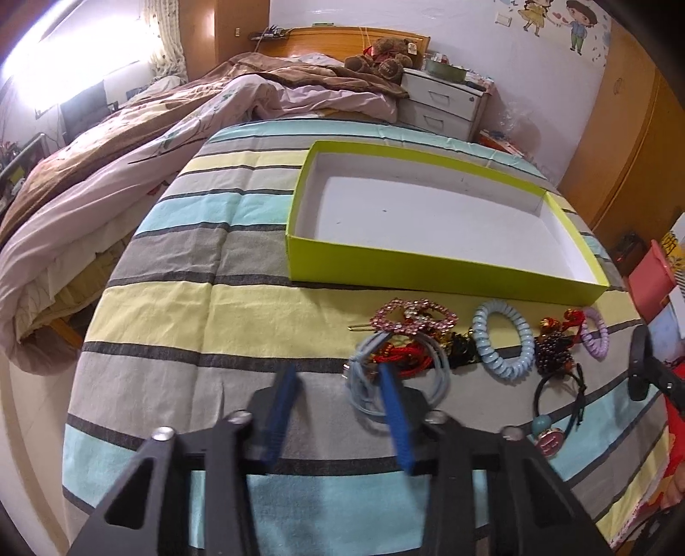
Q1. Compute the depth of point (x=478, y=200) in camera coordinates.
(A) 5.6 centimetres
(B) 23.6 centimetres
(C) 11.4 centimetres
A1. (B) 23.6 centimetres

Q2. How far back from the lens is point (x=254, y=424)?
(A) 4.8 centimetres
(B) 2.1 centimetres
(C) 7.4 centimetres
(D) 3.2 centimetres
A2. (C) 7.4 centimetres

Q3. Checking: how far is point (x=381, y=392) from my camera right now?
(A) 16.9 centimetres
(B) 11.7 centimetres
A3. (B) 11.7 centimetres

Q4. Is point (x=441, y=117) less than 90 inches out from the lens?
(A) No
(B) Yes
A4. (B) Yes

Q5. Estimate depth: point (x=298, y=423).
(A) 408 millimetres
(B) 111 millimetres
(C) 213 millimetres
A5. (B) 111 millimetres

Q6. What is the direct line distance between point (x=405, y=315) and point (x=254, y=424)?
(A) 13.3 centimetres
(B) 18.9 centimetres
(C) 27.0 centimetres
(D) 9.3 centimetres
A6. (D) 9.3 centimetres

